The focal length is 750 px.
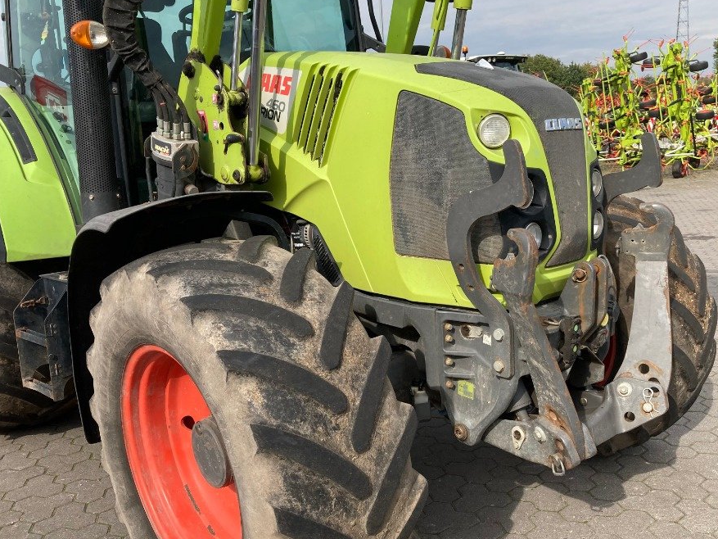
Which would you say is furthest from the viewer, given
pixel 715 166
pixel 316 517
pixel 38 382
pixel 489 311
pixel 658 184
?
pixel 715 166

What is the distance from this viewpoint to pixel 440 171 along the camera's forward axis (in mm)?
2346

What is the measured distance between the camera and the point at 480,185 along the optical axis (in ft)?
7.51

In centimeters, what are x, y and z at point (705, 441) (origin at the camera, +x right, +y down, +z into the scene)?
(165, 82, 351)

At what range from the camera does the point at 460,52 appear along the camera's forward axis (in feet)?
11.2

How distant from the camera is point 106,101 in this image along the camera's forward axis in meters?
3.02

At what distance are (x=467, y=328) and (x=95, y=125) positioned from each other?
171 cm

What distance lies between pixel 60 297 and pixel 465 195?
1.74m

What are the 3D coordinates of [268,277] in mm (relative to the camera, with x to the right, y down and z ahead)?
(-262, 23, 2152)

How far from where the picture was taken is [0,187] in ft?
11.0

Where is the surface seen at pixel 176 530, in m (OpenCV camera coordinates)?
(-0.63, 0.90, 2.55)

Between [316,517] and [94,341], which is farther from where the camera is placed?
[94,341]

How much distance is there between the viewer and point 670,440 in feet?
11.6

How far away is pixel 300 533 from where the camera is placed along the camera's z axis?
6.04ft

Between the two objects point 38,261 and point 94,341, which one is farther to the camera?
point 38,261

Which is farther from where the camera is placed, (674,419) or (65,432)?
(65,432)

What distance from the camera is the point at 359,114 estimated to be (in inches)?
98.5

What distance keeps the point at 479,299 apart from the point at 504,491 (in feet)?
4.05

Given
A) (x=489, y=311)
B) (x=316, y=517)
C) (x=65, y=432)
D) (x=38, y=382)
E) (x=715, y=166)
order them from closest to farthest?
(x=316, y=517) < (x=489, y=311) < (x=38, y=382) < (x=65, y=432) < (x=715, y=166)

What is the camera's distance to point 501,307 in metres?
2.25

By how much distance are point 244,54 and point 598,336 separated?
5.86ft

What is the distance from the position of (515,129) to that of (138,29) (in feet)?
5.56

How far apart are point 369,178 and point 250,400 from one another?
920 mm
